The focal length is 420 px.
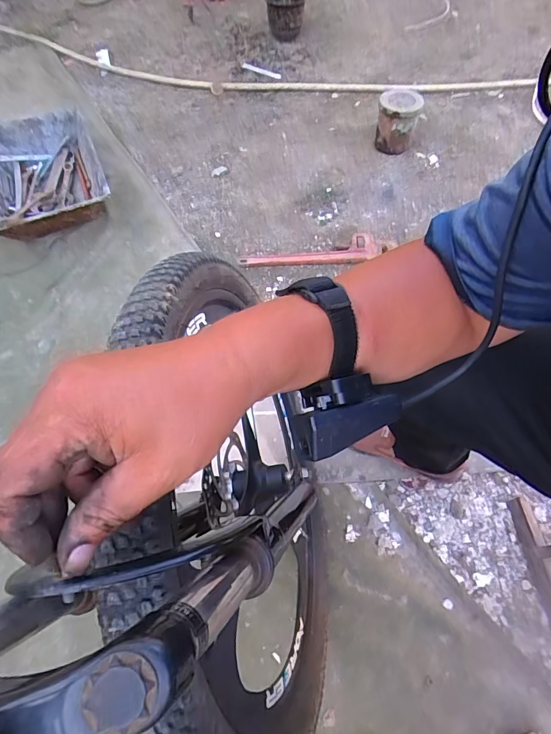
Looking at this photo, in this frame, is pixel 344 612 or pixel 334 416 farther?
pixel 344 612

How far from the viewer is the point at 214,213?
114.4cm

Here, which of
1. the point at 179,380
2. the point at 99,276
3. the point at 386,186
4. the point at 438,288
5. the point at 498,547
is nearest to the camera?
the point at 179,380

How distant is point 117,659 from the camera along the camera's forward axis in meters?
0.140

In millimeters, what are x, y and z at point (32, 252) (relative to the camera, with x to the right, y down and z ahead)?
(-633, -299, 1081)

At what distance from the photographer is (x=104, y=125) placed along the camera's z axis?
1.370 m

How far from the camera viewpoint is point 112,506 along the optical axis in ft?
0.626

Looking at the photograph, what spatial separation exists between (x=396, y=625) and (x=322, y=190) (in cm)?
103.8

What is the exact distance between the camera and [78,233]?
108.9cm

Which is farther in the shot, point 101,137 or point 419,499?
point 101,137

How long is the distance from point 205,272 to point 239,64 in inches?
53.71

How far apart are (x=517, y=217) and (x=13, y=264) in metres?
1.142

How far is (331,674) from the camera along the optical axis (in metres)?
0.616

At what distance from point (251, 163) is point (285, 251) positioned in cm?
34.8

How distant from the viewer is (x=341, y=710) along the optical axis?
0.596 meters

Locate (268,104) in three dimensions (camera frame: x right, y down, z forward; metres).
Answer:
(-0.021, -0.824, 1.302)

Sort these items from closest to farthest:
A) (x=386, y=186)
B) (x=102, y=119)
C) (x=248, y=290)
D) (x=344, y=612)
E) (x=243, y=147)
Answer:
(x=248, y=290) → (x=344, y=612) → (x=386, y=186) → (x=243, y=147) → (x=102, y=119)

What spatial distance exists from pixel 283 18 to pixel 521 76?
800 millimetres

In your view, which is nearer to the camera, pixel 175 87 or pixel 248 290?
pixel 248 290

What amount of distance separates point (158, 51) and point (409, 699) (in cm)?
186.0

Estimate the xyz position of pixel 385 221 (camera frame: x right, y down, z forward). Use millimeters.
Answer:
(290, -385, 1098)

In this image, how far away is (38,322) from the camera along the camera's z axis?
37.01 inches

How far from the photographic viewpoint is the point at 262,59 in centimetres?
139.4
